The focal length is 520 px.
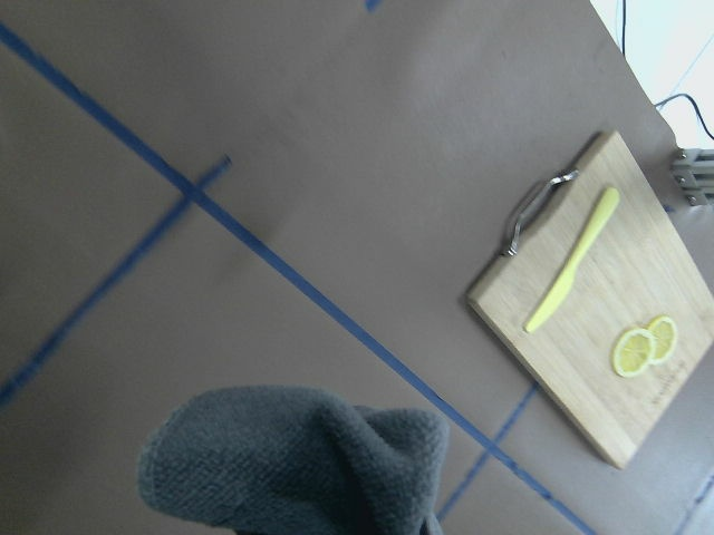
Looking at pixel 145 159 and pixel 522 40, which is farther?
pixel 522 40

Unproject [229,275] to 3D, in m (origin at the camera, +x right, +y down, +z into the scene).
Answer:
(-0.100, 0.004, 0.407)

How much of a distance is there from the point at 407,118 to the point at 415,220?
0.09 m

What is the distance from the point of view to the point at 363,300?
18.05 inches

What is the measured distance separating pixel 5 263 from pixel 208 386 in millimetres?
166

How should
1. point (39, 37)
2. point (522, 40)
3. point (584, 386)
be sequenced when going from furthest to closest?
point (584, 386)
point (522, 40)
point (39, 37)

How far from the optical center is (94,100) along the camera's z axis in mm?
351

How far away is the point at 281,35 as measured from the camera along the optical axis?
395mm

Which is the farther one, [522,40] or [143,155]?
[522,40]

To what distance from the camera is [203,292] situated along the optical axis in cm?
40.1

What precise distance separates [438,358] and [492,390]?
0.08 meters

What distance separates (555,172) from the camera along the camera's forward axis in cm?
52.4

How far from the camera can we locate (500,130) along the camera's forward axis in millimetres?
490

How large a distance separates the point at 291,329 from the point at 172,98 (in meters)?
0.20

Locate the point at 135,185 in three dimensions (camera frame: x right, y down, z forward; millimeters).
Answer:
(-158, -61, 369)

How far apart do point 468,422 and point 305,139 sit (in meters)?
0.32

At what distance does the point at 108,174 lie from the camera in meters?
0.36

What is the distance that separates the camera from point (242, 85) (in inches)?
15.31

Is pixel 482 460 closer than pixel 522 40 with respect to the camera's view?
No

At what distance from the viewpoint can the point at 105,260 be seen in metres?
0.37

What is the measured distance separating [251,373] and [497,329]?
0.24 meters

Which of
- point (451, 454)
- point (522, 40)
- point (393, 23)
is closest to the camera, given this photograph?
point (393, 23)

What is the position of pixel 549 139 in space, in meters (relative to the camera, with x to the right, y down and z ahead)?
(0.190, -0.130, 0.514)
